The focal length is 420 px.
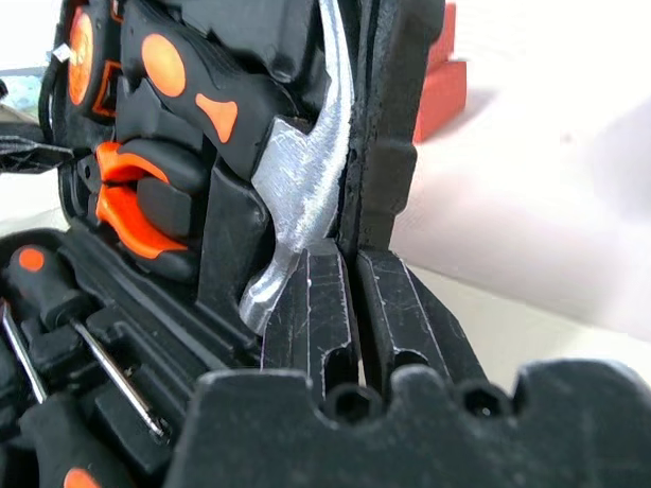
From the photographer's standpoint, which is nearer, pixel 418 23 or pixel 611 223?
pixel 418 23

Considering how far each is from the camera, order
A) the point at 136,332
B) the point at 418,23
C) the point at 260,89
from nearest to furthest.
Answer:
the point at 418,23 < the point at 260,89 < the point at 136,332

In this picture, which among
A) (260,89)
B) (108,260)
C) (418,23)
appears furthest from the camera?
(108,260)

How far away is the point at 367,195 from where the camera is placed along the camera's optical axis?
99mm

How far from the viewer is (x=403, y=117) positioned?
9.9cm

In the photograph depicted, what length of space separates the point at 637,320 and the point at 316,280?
15.9 centimetres

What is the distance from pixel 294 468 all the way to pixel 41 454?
0.132 metres

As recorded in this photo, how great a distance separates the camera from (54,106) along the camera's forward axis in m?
0.246

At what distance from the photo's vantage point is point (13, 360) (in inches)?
6.68

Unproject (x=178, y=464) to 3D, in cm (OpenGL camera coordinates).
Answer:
(-1.5, -2.3, -4.3)

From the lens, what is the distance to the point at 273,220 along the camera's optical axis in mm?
125

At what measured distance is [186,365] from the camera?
0.140 m

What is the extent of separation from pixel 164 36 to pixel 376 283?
0.136 m

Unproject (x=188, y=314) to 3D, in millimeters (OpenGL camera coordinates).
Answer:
(-50, -26, -153)

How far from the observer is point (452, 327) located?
70 mm

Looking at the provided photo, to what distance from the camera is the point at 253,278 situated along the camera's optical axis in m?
0.135

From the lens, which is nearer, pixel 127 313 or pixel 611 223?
pixel 127 313

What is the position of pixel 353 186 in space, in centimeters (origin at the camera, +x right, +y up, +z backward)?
(0.7, 1.4, -10.0)

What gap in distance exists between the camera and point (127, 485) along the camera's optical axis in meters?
0.120

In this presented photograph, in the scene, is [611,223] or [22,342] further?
[611,223]

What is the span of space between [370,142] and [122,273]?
0.145 metres

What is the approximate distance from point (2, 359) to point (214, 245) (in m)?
0.111

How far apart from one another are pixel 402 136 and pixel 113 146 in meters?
0.162
